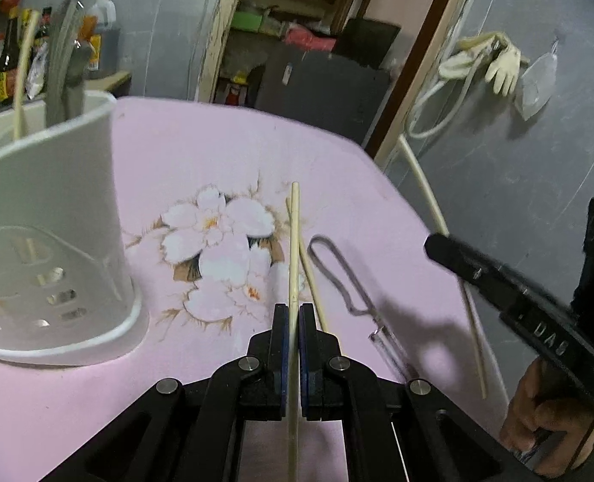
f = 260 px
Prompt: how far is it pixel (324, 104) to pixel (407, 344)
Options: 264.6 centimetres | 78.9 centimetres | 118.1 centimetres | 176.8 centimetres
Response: 118.1 centimetres

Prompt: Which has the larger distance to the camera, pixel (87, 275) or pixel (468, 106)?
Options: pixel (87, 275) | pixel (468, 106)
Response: pixel (468, 106)

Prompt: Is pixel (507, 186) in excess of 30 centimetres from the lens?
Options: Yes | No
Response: Yes

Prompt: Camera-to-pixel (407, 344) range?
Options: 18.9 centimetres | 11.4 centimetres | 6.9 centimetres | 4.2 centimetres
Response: 18.9 centimetres

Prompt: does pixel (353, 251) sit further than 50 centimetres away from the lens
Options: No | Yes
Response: No

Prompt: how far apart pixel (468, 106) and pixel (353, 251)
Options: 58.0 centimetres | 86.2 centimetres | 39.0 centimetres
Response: 86.2 centimetres

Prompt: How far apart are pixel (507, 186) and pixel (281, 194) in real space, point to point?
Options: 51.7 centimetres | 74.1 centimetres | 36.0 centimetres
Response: 74.1 centimetres

